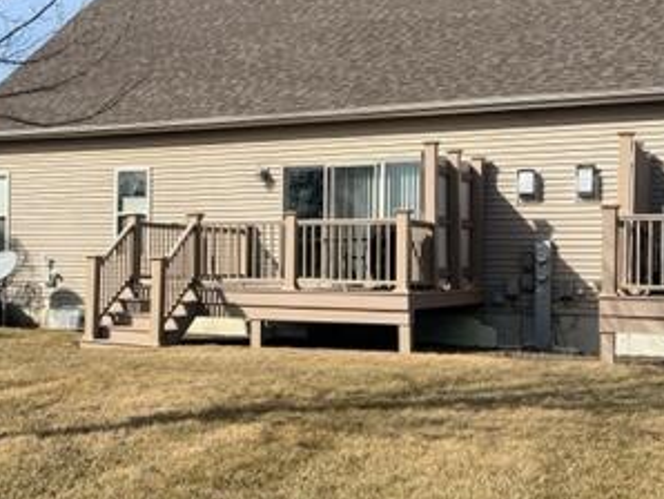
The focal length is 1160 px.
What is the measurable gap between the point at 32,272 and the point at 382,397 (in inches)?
381

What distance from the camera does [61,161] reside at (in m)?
17.5

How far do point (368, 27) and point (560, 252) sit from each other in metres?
4.65

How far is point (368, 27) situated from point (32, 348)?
23.4 feet

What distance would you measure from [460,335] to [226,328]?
3.02 metres

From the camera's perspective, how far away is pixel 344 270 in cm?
1394

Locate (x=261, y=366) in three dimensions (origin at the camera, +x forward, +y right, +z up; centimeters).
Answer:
(1123, -68, -113)

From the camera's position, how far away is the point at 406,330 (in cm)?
1295

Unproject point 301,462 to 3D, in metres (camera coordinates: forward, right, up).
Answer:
(6.70, -0.18, -1.22)

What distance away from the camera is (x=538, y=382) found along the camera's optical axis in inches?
413

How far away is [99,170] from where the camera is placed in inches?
673

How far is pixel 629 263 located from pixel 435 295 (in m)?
2.18

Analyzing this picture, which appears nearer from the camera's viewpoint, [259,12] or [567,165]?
[567,165]

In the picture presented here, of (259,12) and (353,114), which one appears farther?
(259,12)

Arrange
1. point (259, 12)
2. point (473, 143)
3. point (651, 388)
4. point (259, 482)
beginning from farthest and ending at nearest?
point (259, 12) > point (473, 143) > point (651, 388) > point (259, 482)

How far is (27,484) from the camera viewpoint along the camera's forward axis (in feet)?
19.3

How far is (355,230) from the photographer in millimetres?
14067

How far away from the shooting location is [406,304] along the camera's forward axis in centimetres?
1294

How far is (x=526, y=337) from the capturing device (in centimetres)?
1455

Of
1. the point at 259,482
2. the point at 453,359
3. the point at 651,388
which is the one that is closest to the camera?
the point at 259,482

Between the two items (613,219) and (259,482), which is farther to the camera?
(613,219)

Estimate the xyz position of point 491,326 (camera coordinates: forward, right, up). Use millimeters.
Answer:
(14805, 1953, -952)

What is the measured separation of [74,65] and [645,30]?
8570mm
